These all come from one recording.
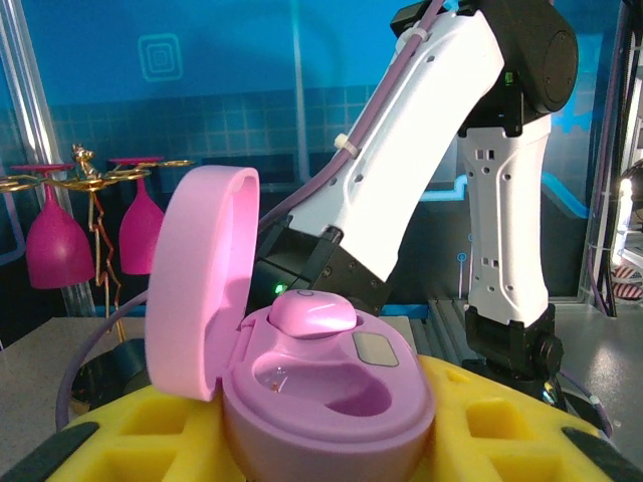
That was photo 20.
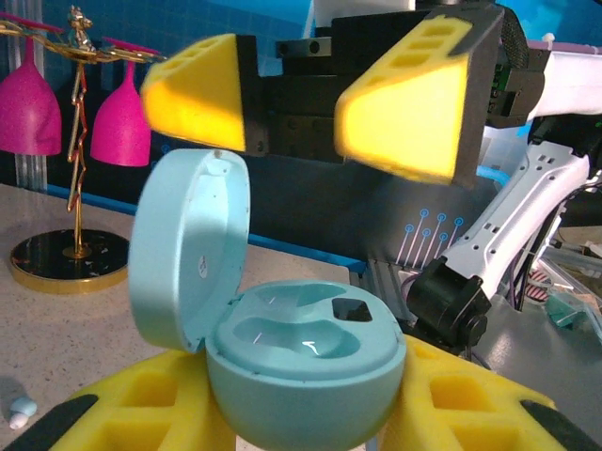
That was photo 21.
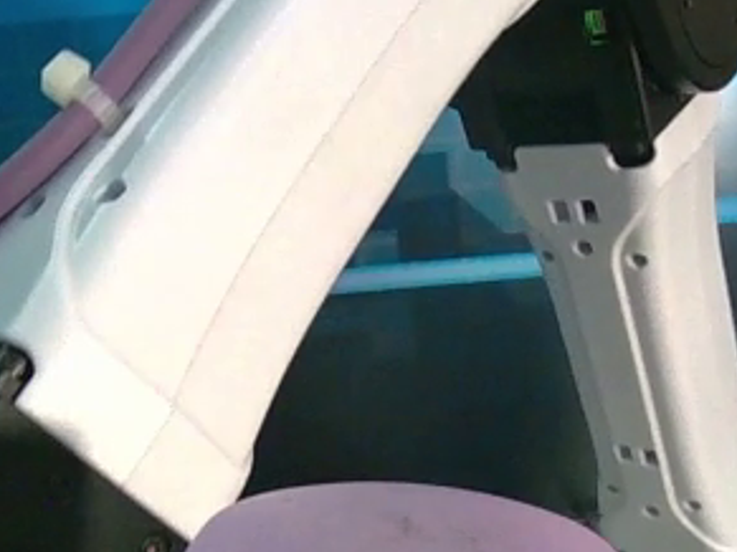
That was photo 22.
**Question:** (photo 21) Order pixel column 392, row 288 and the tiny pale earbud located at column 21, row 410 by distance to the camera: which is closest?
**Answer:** The tiny pale earbud located at column 21, row 410, by the look of it.

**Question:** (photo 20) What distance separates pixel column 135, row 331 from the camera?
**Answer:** 70.5 cm.

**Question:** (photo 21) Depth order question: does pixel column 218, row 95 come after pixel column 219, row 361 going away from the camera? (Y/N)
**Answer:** Y

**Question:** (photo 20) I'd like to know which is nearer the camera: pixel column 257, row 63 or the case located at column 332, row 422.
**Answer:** The case located at column 332, row 422 is nearer the lens.

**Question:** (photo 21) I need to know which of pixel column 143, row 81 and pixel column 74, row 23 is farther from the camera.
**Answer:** Pixel column 143, row 81, by depth.

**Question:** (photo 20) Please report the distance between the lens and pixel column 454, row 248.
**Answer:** 73.1 cm.

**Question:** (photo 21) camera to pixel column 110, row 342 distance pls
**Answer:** It's about 41.3 cm away.

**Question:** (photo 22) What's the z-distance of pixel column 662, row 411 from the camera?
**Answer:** 35.2 cm or so.

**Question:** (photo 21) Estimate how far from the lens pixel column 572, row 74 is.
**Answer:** Looks like 32.2 cm.

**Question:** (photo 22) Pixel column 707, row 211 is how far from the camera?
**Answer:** Roughly 32.9 cm.

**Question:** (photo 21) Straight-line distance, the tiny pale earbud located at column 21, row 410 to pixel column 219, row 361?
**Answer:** Roughly 35.9 cm.

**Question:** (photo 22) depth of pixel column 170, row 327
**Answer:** Somewhere near 17.5 cm.

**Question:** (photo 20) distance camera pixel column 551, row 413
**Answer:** It's roughly 6.5 cm from the lens.

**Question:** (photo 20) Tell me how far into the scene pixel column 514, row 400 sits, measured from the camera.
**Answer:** I'd say 6.8 cm.

